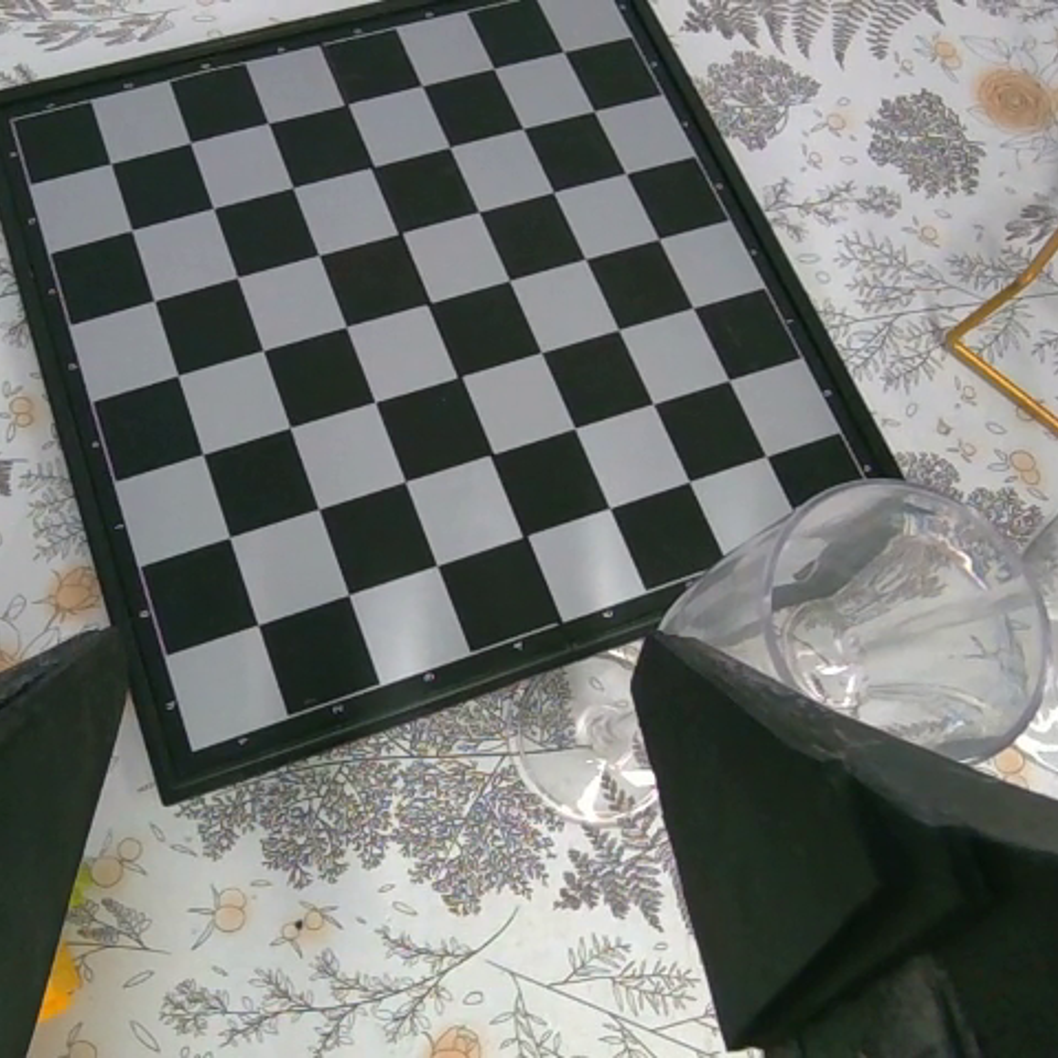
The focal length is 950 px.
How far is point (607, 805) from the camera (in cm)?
36.0
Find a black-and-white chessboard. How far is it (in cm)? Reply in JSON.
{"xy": [444, 380], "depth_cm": 38.5}
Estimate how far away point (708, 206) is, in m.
0.418
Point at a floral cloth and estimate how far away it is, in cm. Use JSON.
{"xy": [360, 909], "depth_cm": 34.4}
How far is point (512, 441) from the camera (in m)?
0.379
